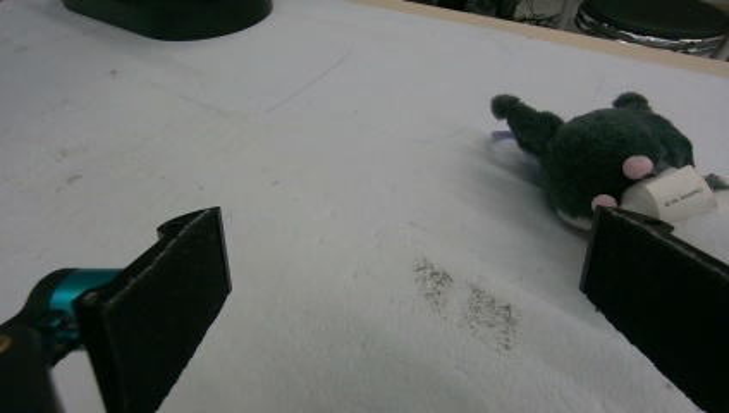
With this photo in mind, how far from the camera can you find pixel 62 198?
0.715 feet

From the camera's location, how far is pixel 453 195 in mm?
213

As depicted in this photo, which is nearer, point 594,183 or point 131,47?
point 594,183

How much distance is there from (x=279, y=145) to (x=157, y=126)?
0.315 feet

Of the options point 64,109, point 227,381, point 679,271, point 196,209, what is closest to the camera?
point 679,271

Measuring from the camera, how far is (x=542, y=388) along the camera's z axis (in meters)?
0.142

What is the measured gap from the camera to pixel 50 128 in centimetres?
26.9

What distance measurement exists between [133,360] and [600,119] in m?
0.194

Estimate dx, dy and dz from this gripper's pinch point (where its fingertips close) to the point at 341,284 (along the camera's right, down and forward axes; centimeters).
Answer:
(-1.9, 3.0, 6.2)

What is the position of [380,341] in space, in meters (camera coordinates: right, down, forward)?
(0.007, 0.056, 0.156)

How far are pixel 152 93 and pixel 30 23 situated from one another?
256 mm

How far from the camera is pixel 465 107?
274mm

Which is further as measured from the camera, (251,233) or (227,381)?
(251,233)

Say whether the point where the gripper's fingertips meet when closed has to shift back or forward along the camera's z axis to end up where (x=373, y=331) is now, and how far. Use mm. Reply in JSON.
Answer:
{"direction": "forward", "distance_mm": 46}

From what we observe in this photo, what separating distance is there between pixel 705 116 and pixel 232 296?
33.0 centimetres

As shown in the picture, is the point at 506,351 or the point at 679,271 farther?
the point at 506,351

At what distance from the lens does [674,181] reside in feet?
0.429

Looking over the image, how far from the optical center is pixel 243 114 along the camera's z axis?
0.275 m

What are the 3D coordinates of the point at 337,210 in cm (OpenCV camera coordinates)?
(-1.4, 0.3, 20.6)

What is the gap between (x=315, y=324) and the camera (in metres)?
0.161

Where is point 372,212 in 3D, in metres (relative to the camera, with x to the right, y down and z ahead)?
(0.004, 0.004, 0.204)

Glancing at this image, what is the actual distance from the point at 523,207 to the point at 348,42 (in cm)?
24.1

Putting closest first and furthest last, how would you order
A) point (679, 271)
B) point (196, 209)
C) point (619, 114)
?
1. point (679, 271)
2. point (619, 114)
3. point (196, 209)

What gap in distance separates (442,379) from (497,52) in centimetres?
29.2

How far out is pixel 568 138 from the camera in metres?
0.175

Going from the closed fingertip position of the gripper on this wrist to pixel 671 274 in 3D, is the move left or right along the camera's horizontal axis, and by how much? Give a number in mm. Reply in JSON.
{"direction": "right", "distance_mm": 47}

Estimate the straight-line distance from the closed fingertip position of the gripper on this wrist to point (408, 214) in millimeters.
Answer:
92
